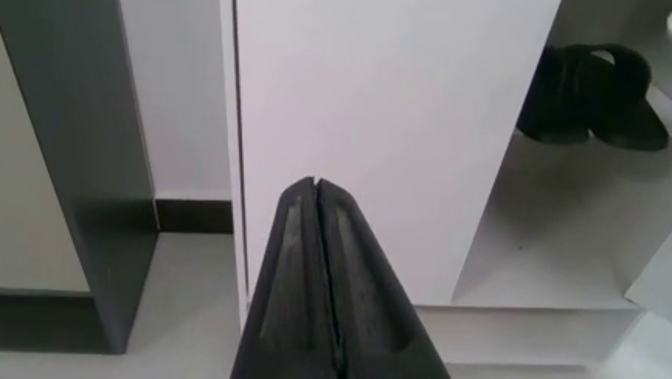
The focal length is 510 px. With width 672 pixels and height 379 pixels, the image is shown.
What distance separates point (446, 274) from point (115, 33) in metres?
0.470

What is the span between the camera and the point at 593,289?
651 millimetres

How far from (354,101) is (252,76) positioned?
0.281 feet

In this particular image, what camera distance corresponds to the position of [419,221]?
517mm

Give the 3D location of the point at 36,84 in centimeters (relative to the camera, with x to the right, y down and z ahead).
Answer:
(-25.5, -9.0, 41.8)

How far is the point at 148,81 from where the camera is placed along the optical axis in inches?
26.62

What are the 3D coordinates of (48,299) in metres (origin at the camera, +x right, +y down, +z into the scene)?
(-0.339, 0.128, 0.568)

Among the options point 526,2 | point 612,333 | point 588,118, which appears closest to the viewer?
point 526,2

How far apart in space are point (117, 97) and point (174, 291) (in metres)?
0.292

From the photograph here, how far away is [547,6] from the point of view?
394mm

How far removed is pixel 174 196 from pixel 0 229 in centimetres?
31.5

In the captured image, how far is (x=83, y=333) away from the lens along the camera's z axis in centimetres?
60.7

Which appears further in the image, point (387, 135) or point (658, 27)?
point (658, 27)

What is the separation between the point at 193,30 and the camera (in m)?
0.640

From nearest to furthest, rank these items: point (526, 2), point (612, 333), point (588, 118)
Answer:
point (526, 2) < point (588, 118) < point (612, 333)

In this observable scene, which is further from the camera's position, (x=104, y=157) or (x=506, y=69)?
(x=104, y=157)

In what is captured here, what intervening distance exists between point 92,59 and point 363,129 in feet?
1.006

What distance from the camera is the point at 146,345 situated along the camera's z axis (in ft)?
2.184

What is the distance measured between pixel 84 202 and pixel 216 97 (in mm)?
246

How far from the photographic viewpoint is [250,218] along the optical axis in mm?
502

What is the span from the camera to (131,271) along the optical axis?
0.674m

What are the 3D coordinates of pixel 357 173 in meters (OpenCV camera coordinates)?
(0.017, -0.015, 0.477)
